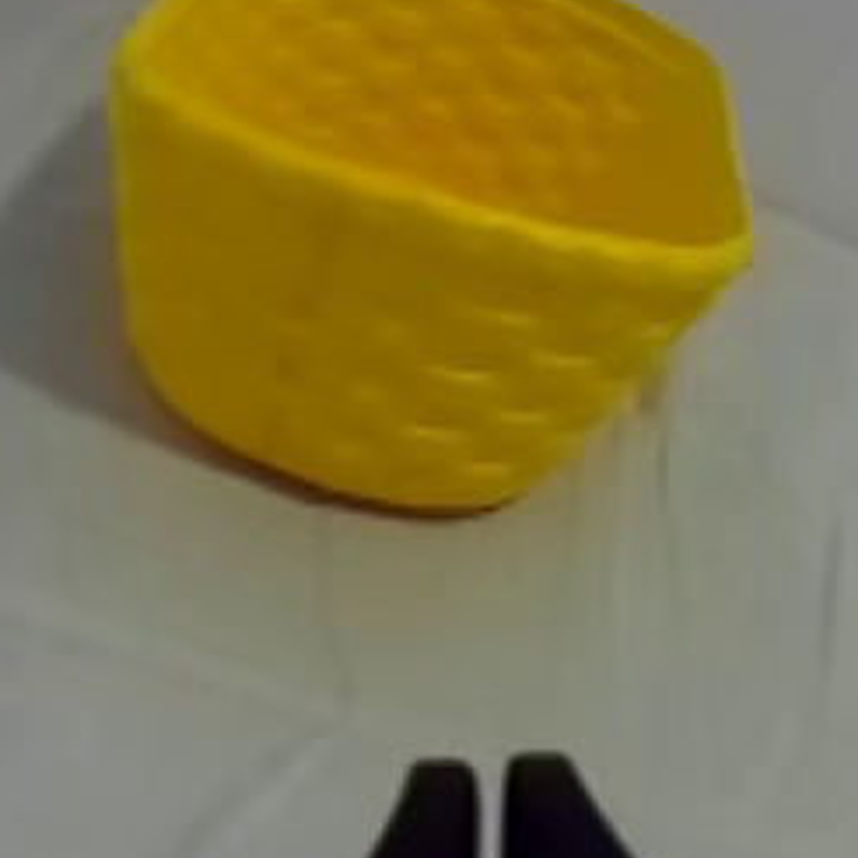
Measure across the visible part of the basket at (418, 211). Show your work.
Physical size ≈ 18.2 cm
Opposite edges: (110, 67), (674, 349)
Size in the image = √((674 − 110)² + (349 − 67)²) = 631 px
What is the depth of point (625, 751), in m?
0.395
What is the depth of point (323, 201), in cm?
33.7
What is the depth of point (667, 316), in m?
0.377
